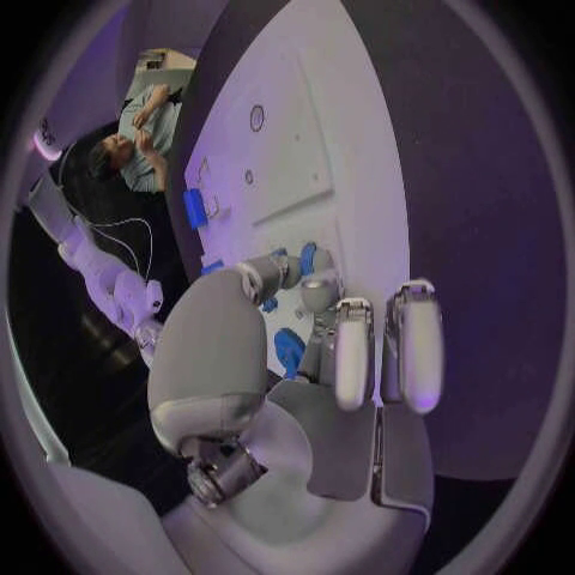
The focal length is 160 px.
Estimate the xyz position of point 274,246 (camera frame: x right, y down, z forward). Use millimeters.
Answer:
(-15, -35, 172)

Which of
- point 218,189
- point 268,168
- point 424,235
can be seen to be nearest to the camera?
point 424,235

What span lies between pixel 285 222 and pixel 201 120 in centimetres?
23.6

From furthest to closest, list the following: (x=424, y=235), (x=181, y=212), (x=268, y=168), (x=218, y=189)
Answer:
(x=181, y=212)
(x=218, y=189)
(x=268, y=168)
(x=424, y=235)

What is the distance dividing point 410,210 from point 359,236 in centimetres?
4.1

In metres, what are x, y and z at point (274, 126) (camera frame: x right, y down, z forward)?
(-0.013, -0.114, 0.116)

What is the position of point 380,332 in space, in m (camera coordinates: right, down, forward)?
(0.081, 0.032, 0.129)

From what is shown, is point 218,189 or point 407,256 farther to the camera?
point 218,189

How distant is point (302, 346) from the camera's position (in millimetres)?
204

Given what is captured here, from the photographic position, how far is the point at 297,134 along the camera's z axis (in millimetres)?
108

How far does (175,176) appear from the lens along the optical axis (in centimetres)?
36.5

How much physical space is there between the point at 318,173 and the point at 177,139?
0.41m

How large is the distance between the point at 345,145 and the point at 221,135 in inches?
6.70

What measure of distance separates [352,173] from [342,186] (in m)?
0.01

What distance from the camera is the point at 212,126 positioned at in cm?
17.6

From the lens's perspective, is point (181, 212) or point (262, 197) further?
point (181, 212)

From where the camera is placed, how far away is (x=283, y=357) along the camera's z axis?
0.22 m

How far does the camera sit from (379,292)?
0.389 ft

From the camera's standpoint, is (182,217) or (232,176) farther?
(182,217)

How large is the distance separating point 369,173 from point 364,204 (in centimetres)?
1.8

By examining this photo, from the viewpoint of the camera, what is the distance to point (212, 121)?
173mm

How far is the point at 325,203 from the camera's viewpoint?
123 millimetres

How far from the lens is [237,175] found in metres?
0.17
